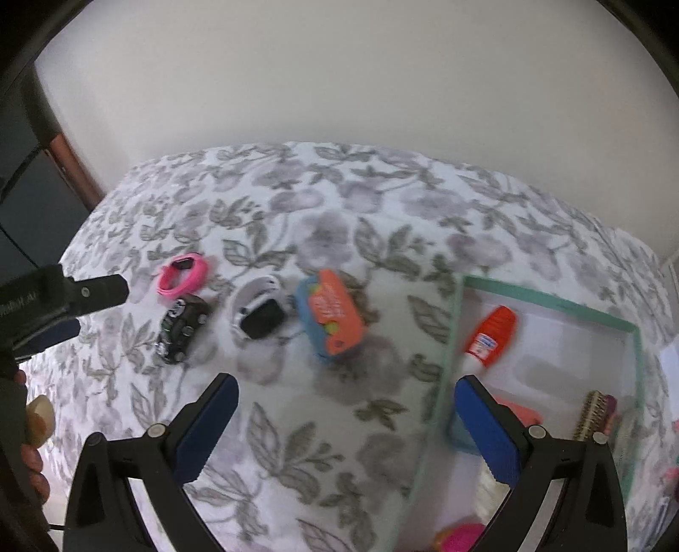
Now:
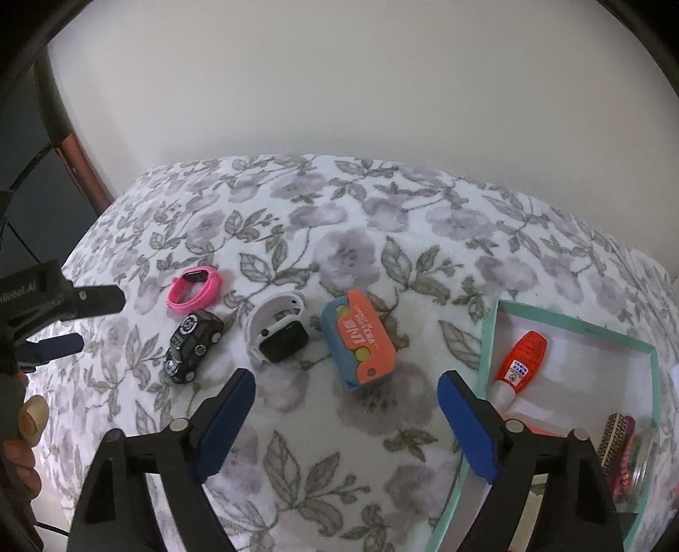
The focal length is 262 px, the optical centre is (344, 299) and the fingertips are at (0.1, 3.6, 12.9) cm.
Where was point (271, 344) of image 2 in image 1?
[251, 321]
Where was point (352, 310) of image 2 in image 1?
[322, 287]
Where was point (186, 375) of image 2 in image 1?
[175, 355]
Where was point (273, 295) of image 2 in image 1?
[252, 277]
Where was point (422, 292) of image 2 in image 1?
[393, 269]
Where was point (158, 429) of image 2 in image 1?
[151, 411]
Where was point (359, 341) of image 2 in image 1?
[329, 315]
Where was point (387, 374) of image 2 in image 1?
[354, 346]
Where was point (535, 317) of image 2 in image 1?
[507, 293]
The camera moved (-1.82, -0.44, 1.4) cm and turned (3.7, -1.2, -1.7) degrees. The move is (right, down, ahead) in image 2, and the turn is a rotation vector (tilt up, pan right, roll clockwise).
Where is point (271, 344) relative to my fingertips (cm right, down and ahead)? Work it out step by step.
In image 1: (251, 321)
Lens distortion: too large to triangulate
Estimated depth ≈ 18.1 cm
Right of the camera ≈ -5.2 cm
Down from the camera ≈ 3.2 cm
From the fingertips = (right, down, depth) - fingertips = (-5.2, 3.2, 18.1) - (0.1, 3.6, 12.9) = (-5.3, -0.4, 5.2) cm
Between the fingers? no
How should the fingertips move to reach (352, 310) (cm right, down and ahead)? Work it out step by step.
In image 1: (322, 287)
Lens distortion: small
Corrected for the turn = (322, 287) rotated by (-3.7, 1.2, 1.7) degrees = (328, 303)
Shift in x = 328 - 352 = -24 px
Pixels from centre = 328 - 344 = -16 px
Depth = (focal length * move right - pixels from centre * move ahead) / shift = (262 * (-1.82) - (-16) * 1.4) / (-24) = (-476.84 - (-22.4)) / (-24) = -454.44 / (-24) = 18.9 cm
Right of the camera = (x - centre x) * depth / focal length = (352 - 344) * 18.9 / 262 = 0.6 cm
Down from the camera = (y - centre y) * depth / focal length = (310 - 299) * 18.9 / 262 = 0.8 cm
From the fingertips = (right, down, depth) - fingertips = (0.6, 0.8, 18.9) - (0.1, 3.6, 12.9) = (0.5, -2.8, 6.0) cm
Between the fingers? no
